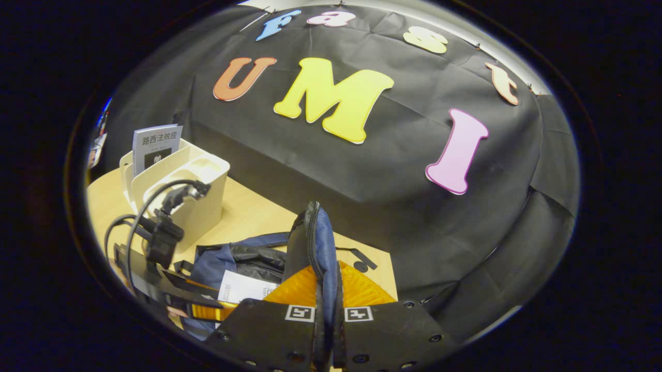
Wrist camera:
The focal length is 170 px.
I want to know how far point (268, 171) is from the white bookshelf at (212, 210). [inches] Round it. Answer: ~11 inches
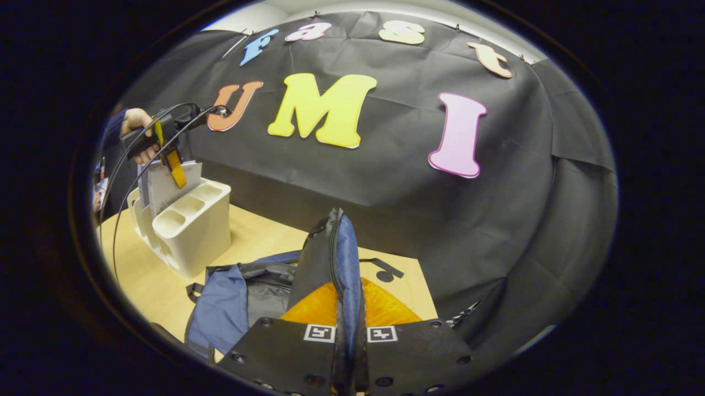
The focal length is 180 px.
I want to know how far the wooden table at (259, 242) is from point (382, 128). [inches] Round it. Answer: ~21 inches
